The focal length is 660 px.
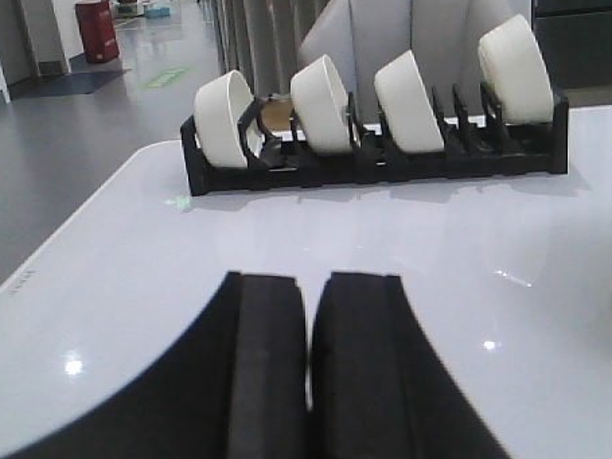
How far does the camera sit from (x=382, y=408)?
0.272 feet

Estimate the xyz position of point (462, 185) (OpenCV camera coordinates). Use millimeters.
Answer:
(162, -46, 681)

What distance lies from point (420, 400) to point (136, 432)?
3.5cm

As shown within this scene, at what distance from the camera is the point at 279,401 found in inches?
3.35

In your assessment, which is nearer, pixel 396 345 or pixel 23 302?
pixel 396 345

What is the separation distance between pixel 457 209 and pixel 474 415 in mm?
560

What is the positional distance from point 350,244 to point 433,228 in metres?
0.079

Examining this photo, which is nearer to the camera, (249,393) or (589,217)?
(249,393)

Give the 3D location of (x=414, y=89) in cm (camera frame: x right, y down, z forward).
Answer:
(11.1, -14.3, 66.3)

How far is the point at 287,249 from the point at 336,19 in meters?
1.067

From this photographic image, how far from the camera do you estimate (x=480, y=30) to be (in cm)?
142.6

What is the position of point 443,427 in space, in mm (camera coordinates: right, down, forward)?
(16, 23, 81)

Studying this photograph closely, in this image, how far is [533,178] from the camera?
2.220 ft

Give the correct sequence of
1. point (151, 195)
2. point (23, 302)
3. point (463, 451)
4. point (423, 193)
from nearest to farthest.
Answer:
1. point (463, 451)
2. point (23, 302)
3. point (423, 193)
4. point (151, 195)

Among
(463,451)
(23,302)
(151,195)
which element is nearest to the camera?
(463,451)

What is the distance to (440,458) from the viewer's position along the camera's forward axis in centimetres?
7.6

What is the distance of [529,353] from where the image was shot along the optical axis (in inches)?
16.61

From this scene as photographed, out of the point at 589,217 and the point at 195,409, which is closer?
the point at 195,409

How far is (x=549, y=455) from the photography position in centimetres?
34.7

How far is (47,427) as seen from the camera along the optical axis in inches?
16.08

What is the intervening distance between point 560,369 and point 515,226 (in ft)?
0.659

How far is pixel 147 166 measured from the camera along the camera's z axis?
2.773 feet

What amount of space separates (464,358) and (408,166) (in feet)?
1.004
